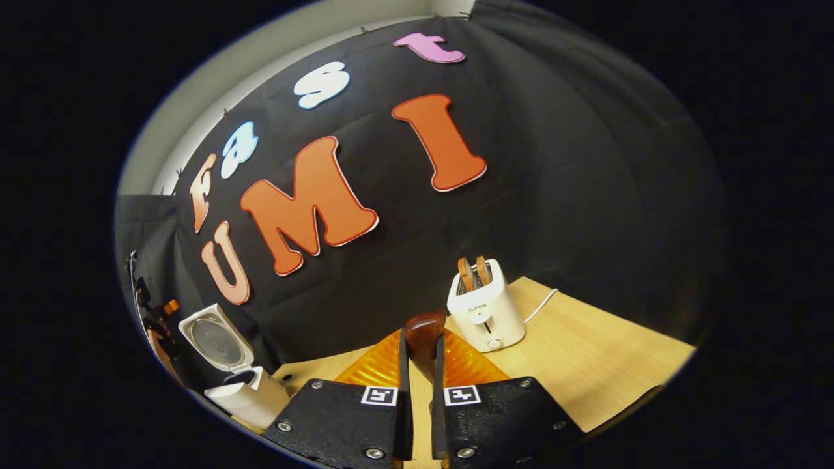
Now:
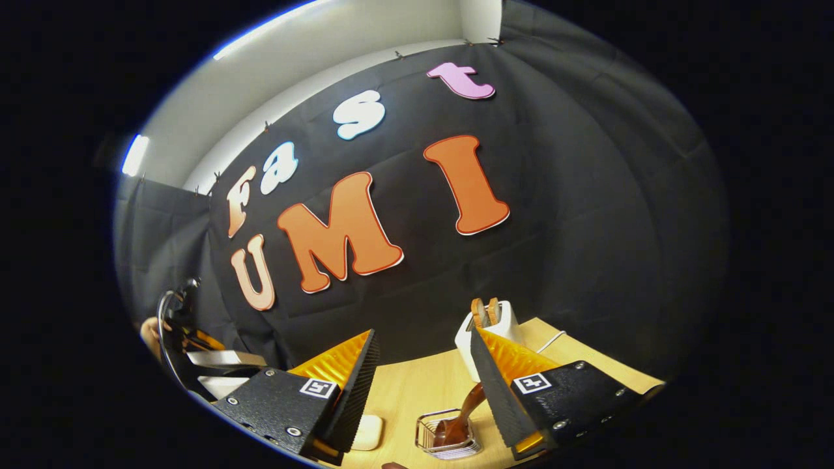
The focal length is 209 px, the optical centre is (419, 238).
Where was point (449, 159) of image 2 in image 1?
[420, 116]
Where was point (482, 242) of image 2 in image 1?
[461, 199]
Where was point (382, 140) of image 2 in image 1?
[347, 104]
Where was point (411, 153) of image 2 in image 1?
[379, 114]
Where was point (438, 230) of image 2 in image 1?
[413, 190]
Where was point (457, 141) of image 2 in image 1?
[428, 100]
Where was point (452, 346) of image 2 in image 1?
[446, 313]
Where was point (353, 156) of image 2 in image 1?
[316, 123]
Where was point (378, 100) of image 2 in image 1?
[342, 69]
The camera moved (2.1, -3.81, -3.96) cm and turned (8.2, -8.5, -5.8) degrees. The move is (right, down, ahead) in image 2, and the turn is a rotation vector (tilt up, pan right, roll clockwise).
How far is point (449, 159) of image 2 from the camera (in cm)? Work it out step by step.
Match in image 1: (420, 116)
Lens distortion: too large to triangulate
Depth ≈ 56.3 cm
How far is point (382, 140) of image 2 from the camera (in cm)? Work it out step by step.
Match in image 1: (347, 104)
Lens distortion: too large to triangulate
Depth ≈ 58.9 cm
